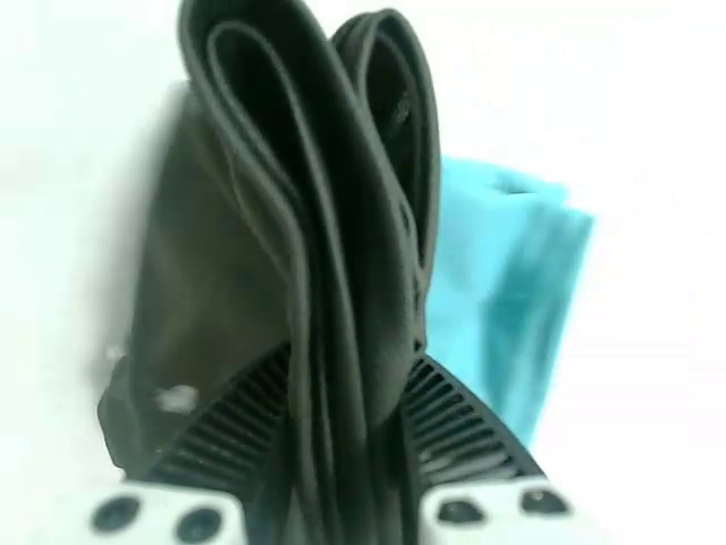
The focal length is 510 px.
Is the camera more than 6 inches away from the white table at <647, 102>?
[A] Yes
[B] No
[A] Yes
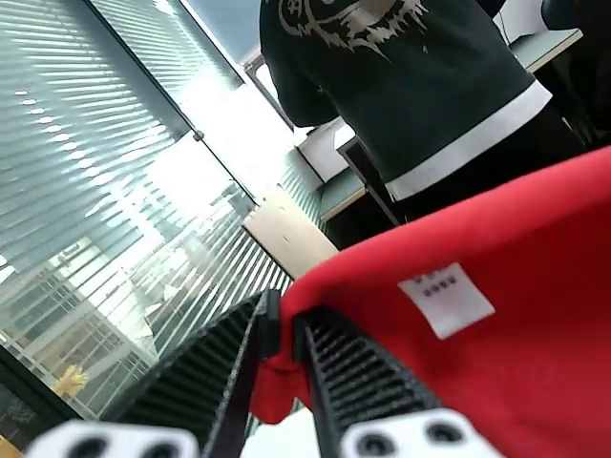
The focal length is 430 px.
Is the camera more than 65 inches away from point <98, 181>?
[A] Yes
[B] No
[B] No
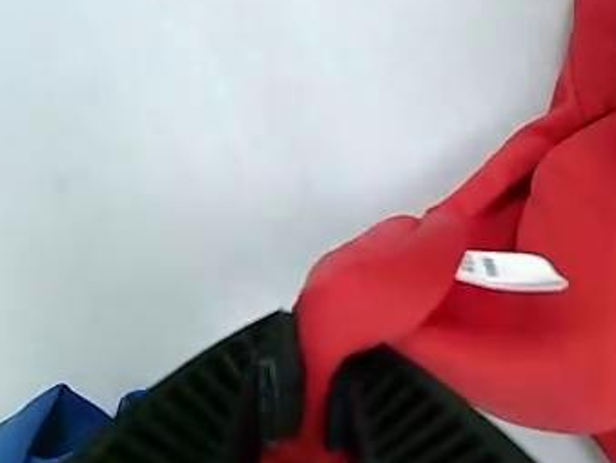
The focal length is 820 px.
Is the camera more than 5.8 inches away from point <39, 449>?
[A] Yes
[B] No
[A] Yes
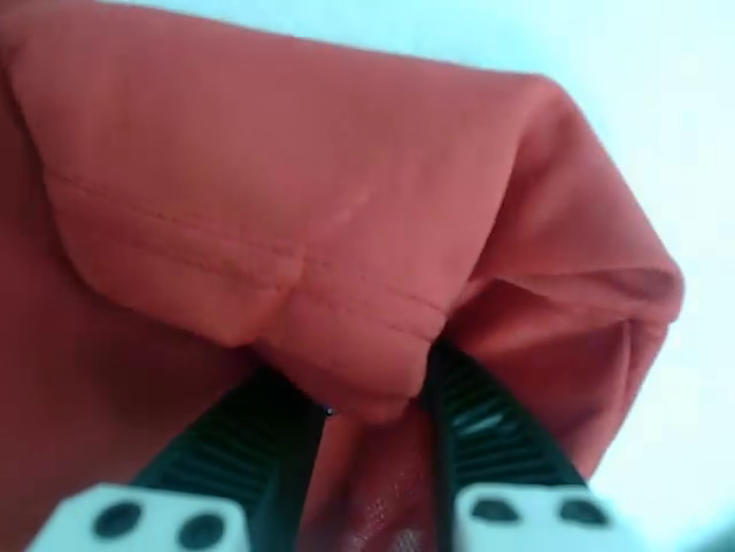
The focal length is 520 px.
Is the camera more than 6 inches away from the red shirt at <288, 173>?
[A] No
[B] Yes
[A] No
